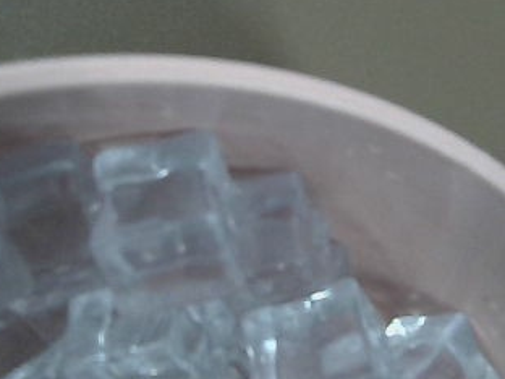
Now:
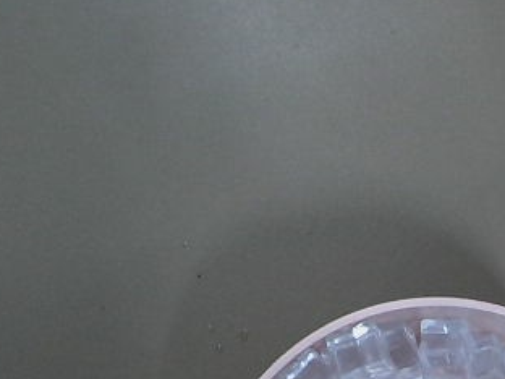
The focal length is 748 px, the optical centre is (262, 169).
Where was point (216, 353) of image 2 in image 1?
out of view
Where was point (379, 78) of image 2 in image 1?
out of view
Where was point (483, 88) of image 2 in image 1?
out of view
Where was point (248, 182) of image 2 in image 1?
out of view
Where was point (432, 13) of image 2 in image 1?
out of view
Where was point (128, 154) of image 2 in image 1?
out of view
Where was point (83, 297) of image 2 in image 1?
out of view
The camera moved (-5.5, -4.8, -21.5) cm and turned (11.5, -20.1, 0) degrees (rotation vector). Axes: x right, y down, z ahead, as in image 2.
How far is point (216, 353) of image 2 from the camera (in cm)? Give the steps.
Match in image 1: out of view, so can't triangulate
Depth ≈ 40.0 cm
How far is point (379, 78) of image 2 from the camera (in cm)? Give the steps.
Match in image 1: out of view, so can't triangulate
Depth ≈ 41.8 cm
